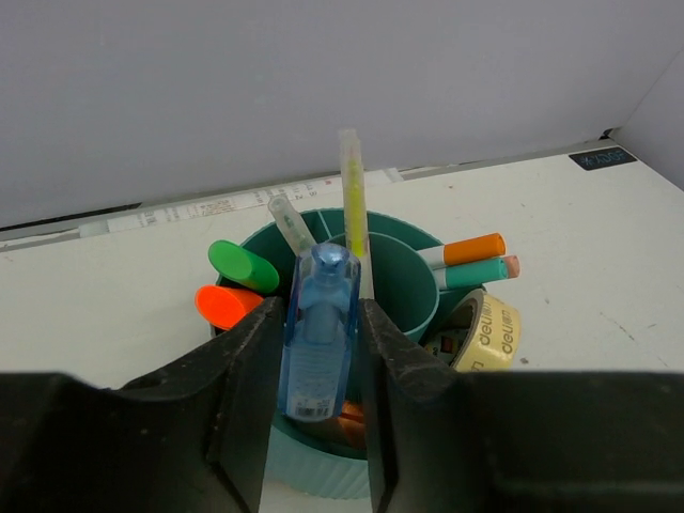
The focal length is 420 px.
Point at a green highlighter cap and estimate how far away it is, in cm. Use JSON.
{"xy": [243, 266], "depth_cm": 19.1}
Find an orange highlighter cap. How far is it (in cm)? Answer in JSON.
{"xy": [222, 305], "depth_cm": 18.1}
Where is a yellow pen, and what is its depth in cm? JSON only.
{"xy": [352, 192], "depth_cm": 18.4}
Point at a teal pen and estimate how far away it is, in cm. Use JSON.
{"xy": [476, 273], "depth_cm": 21.6}
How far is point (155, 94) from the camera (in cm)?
32.8
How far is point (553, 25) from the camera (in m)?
0.43
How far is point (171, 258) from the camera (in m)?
0.33
